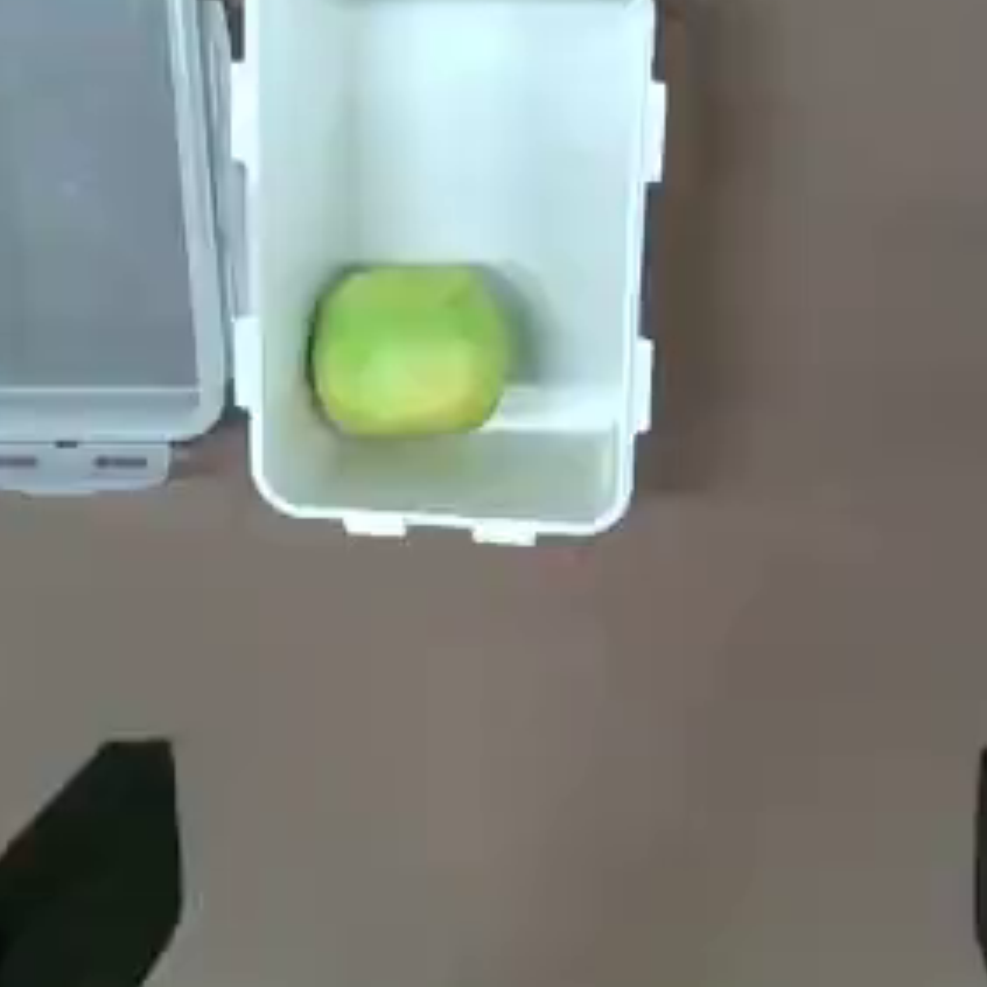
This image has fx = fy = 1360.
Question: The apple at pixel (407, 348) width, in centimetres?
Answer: around 7.9 cm

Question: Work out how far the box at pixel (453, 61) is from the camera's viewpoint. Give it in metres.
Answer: around 0.591 m

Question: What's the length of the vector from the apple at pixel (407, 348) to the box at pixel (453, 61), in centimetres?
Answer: around 13.5 cm

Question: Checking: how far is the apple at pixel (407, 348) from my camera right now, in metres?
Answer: around 0.538 m

